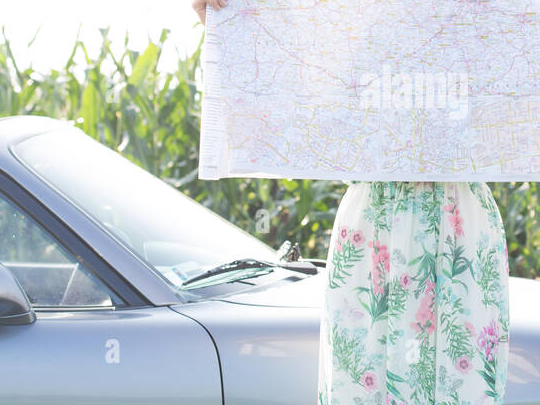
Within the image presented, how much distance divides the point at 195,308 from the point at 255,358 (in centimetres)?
22

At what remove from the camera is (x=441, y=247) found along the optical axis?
2.32 metres

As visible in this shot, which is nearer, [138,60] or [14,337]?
[14,337]

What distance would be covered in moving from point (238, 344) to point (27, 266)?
610mm

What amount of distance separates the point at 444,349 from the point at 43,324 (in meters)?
0.98

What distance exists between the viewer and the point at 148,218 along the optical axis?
3.06 metres

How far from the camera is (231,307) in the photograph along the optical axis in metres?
2.72

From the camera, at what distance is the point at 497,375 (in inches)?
91.4

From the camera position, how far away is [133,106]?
644 cm

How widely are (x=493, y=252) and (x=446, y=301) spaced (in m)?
0.15

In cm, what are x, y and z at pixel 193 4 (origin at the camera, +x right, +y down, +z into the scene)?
(-17, -44, 237)

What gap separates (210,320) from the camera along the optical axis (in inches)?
105

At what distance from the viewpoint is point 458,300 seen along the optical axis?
2303 millimetres

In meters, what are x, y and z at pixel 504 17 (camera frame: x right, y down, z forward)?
(0.52, -0.41, 2.32)

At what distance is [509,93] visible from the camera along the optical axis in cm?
230

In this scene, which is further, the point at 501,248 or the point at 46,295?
the point at 46,295

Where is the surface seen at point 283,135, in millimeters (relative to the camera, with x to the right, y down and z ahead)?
(30, -145, 2315)

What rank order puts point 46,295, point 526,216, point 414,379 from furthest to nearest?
point 526,216 > point 46,295 > point 414,379

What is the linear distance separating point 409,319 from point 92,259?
878mm

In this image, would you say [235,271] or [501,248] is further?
[235,271]

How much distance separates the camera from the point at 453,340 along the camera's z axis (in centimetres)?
230

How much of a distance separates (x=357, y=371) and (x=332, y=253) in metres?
0.26

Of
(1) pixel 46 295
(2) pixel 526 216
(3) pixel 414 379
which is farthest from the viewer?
(2) pixel 526 216
